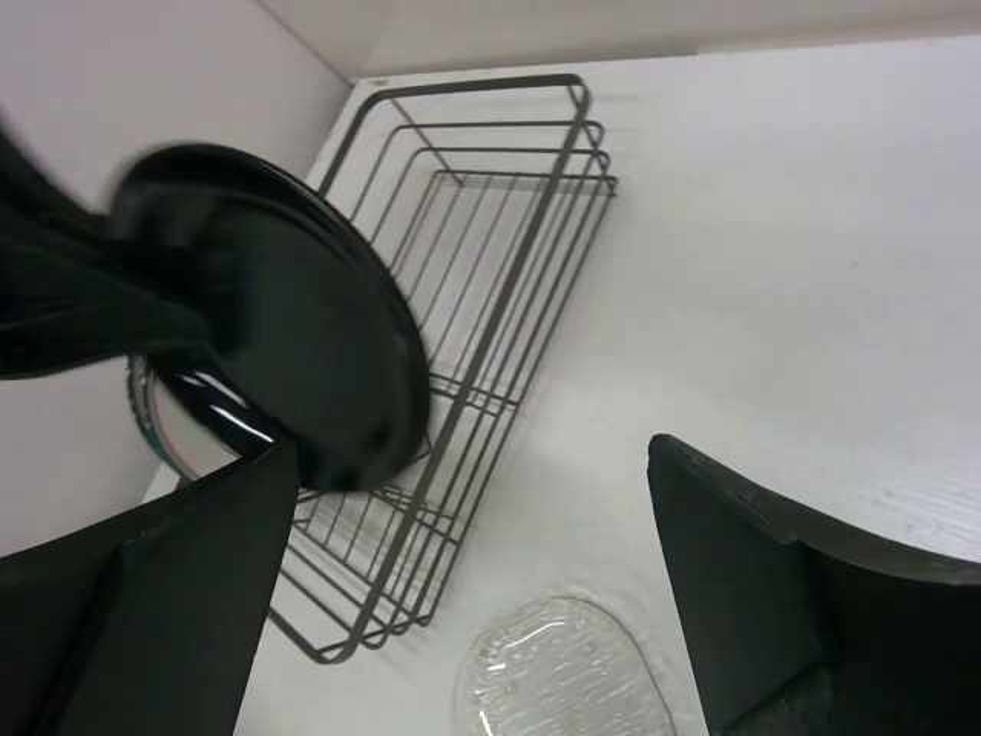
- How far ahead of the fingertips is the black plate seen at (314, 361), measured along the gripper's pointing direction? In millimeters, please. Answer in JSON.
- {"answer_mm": 74}
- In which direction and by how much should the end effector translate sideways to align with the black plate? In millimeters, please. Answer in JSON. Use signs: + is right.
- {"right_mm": -64}
